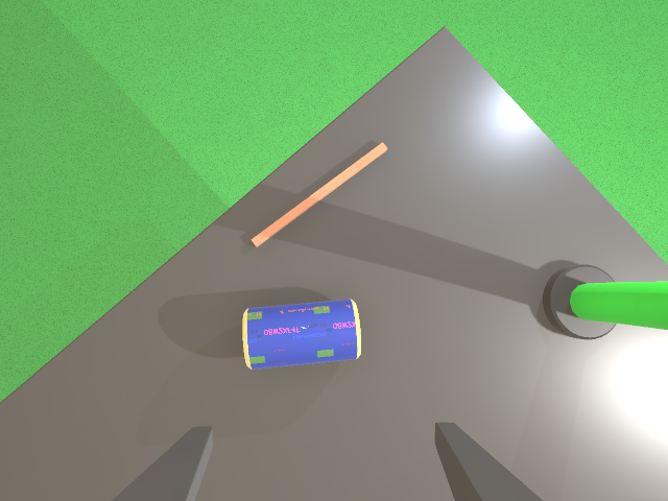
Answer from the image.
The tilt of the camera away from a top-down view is 7 degrees.
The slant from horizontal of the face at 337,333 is 1 degree.
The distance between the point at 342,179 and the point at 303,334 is 7.6in.
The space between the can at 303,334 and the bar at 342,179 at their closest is 2.9in.
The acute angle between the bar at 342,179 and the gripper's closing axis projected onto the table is 37 degrees.
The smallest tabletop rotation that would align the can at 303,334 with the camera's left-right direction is 5 degrees.
